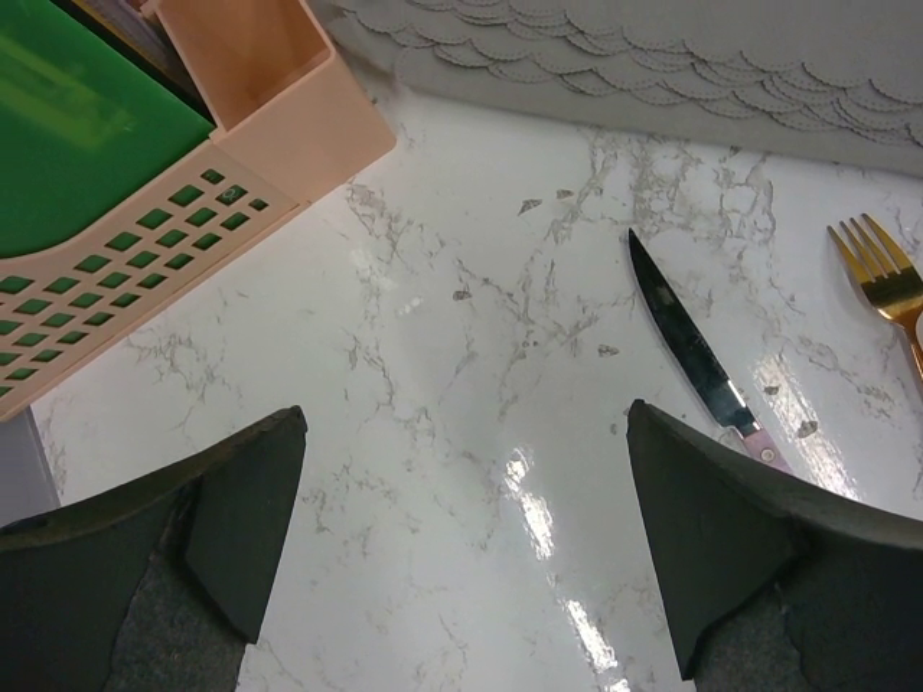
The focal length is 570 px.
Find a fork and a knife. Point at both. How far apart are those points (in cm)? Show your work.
Fork: pixel (883, 270), depth ≈ 27.0 cm
Knife: pixel (713, 385), depth ≈ 28.4 cm
Offset across the image ≈ 9.5 cm
Depth offset = 28.4 − 27.0 = 1.4 cm
Distance = √(offset across the image² + depth offset²) = √(9.5² + 1.4²) = 9.6 cm
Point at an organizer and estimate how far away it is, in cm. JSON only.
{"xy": [299, 129], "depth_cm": 27.6}
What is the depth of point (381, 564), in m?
0.31
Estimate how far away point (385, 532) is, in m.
0.31
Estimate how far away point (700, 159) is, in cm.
30.0
